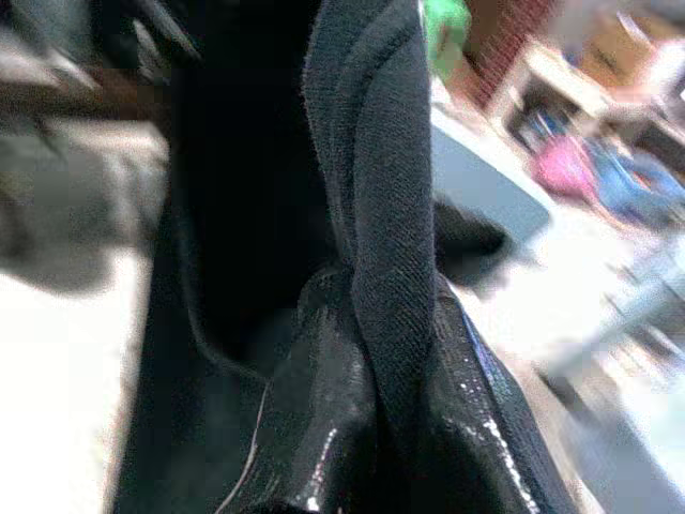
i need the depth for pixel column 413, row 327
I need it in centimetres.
6.0 centimetres
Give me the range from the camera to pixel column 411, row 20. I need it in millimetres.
61 millimetres
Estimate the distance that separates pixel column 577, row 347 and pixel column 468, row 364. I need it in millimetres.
1132 millimetres
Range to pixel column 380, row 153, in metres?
0.062 metres
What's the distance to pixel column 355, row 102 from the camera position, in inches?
2.6 inches
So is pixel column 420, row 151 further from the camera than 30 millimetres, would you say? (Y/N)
Y
